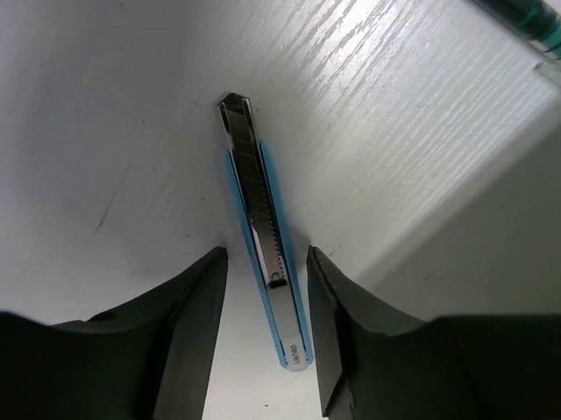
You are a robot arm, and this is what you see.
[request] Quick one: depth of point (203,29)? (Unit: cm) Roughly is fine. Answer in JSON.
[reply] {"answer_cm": 10}
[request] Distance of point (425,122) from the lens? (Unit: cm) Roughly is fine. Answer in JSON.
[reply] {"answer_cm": 13}
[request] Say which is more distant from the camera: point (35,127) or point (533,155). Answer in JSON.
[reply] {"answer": "point (533,155)"}
